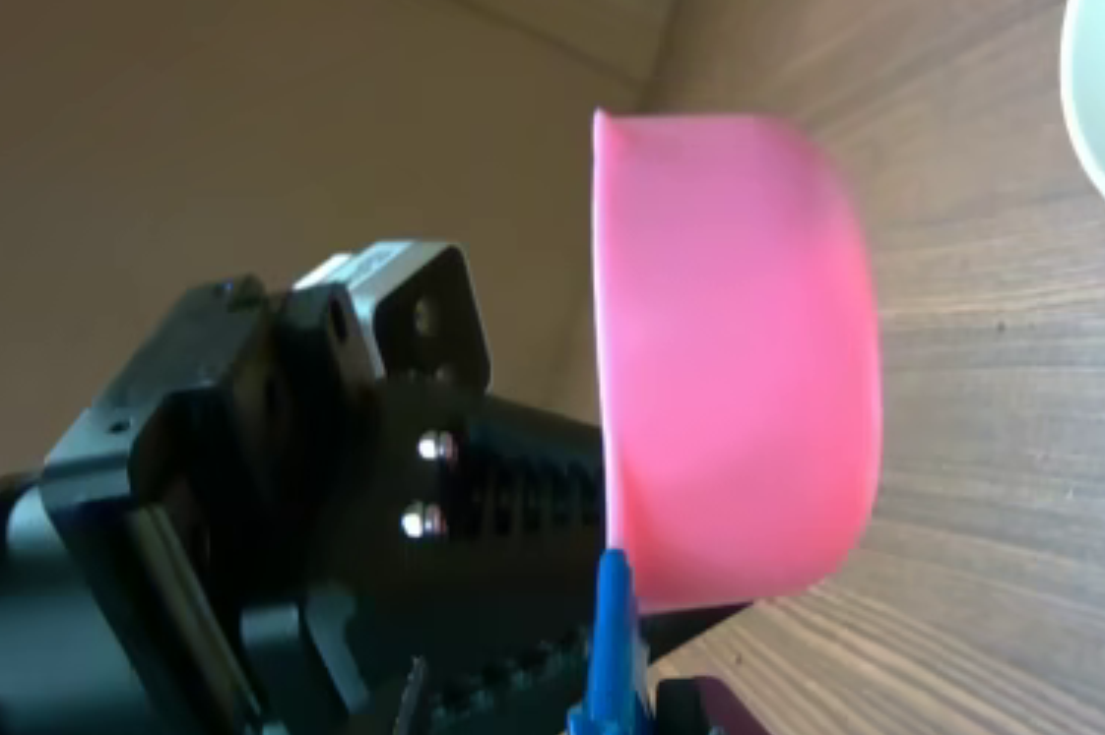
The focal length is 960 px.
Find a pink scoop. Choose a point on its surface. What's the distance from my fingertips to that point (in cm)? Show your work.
Where the fingertips would meet: pixel (552, 722), depth ≈ 9.5 cm
Pink scoop: pixel (737, 323), depth ≈ 11.1 cm
Ahead = object depth - fingertip depth = 11.1 - 9.5 = 1.6 cm
Right of the fingertips ≈ 2.1 cm
Down from the fingertips ≈ -4.0 cm
Total distance = sqrt(ahead^2 + right^2 + down^2) = sqrt(1.6^2 + 2.1^2 + (-4.0)^2) = 4.8 cm
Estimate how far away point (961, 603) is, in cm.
34.2
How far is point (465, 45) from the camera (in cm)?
86.8
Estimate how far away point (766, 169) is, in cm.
12.0
